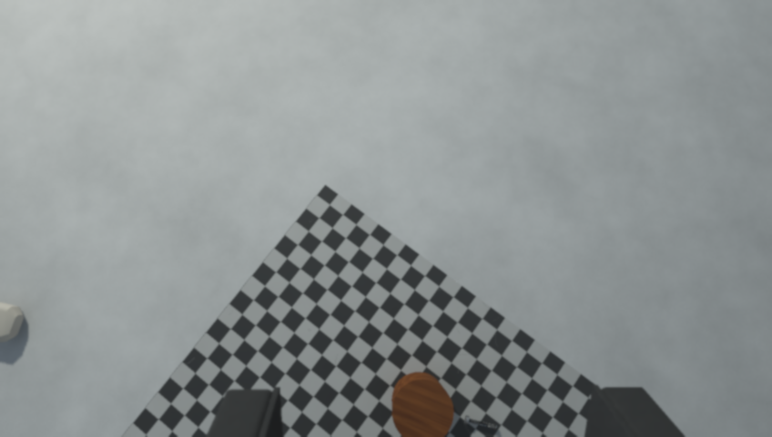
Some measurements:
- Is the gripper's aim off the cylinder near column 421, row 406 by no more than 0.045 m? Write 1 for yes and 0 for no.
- 0
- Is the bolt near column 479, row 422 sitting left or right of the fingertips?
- right
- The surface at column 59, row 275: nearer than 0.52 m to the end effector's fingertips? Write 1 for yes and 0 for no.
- 1
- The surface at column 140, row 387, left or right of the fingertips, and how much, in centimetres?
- left: 19.1 cm
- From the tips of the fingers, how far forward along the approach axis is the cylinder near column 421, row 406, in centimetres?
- about 14.2 cm
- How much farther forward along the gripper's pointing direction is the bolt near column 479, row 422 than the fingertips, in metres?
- about 0.166 m
